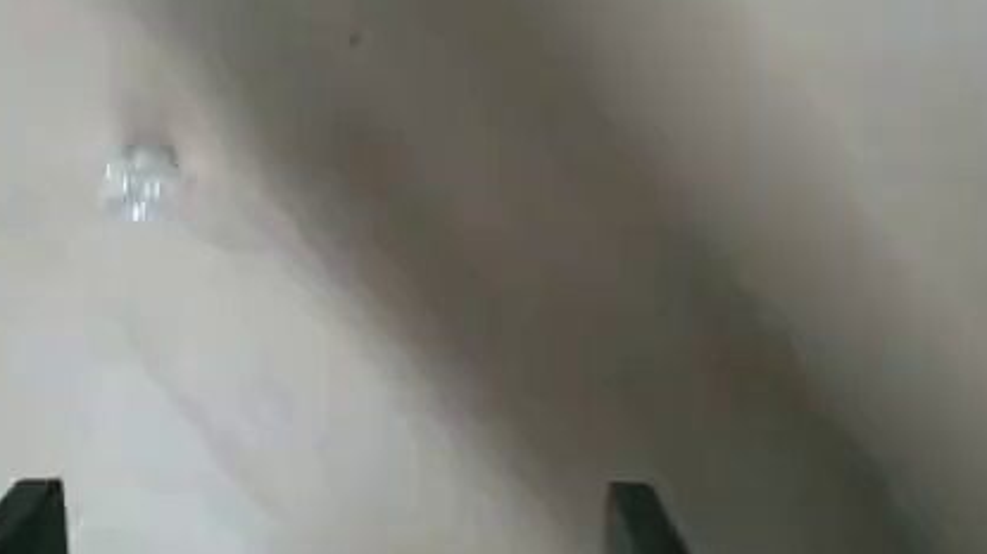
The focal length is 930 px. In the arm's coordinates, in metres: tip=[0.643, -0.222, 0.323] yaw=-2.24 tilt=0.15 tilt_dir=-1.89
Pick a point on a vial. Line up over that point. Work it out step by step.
Vial: pixel (141, 184)
Spot straight below the gripper: (297, 247)
Offset right in the picture ≈ -0.077 m
Offset up in the picture ≈ 0.035 m
Picture right, in the arm's axes = (cos(yaw), sin(yaw)) = (cos(-2.24), sin(-2.24)) = (-0.620, -0.784)
Picture up, in the arm's axes = (-sin(yaw), cos(yaw)) = (0.784, -0.620)
Move = offset right × picture right + offset up × picture up = -0.077 × (-0.620, -0.784) + 0.035 × (0.784, -0.620) = (0.075, 0.039) m
Target = tip + move = (0.643, -0.222) + (0.075, 0.039) = (0.718, -0.183) m
Distance to move = √(0.075² + 0.039²) = 0.085 m
Lined up already (within 0.02 m)? 0.085 ≥ 0.02, so no
